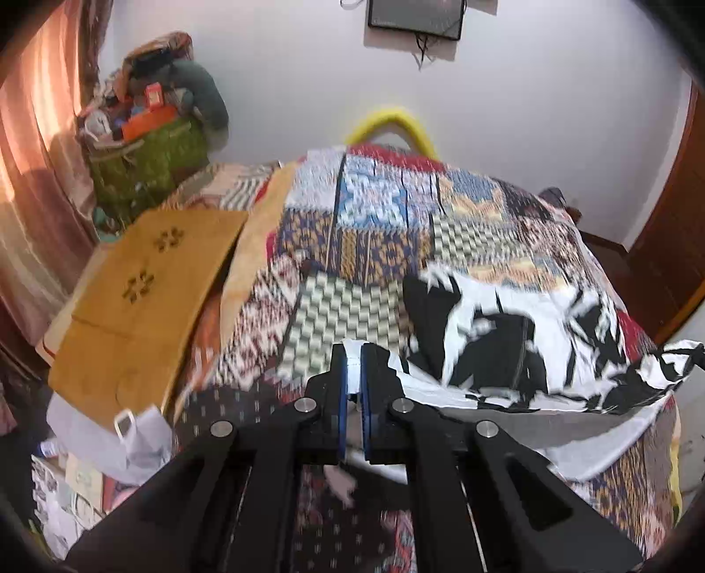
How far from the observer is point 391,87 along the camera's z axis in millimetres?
1006

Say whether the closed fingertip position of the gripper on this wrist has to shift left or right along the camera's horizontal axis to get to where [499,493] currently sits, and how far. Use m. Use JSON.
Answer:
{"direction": "right", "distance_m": 0.033}

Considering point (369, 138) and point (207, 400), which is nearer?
point (207, 400)

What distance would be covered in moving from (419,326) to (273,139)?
4.360ft

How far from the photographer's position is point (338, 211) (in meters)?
0.505

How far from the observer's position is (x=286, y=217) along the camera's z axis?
1.554ft

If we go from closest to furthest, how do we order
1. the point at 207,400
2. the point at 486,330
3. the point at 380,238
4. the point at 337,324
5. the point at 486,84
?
the point at 207,400
the point at 486,330
the point at 337,324
the point at 380,238
the point at 486,84

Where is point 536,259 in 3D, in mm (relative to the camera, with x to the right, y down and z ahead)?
(316, -44, 392)

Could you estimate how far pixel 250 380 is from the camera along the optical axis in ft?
0.873

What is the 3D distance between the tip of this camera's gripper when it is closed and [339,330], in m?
0.247

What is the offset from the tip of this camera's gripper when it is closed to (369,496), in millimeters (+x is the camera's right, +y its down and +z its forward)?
(14, 153, 57)

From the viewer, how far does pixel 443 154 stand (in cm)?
124.1

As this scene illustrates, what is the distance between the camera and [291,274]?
0.393 metres

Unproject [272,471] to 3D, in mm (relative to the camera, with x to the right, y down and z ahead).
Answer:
(-19, 44, 50)

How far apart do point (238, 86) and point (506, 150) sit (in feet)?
4.695

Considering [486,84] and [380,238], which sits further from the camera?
[486,84]

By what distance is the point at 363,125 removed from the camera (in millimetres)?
1154

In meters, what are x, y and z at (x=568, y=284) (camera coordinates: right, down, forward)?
(0.351, 0.000, 0.341)

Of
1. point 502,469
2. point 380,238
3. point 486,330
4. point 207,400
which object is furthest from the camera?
point 380,238

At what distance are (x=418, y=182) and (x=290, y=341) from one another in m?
0.440

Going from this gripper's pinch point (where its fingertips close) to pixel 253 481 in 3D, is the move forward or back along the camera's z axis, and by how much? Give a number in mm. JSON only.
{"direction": "back", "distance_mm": 84}

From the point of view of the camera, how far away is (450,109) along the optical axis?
1052 mm

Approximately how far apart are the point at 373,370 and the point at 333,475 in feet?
0.588

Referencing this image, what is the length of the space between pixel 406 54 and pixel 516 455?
1367 millimetres

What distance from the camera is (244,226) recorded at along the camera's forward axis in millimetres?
539

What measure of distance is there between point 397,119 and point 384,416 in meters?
1.345

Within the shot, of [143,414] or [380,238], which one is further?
[380,238]
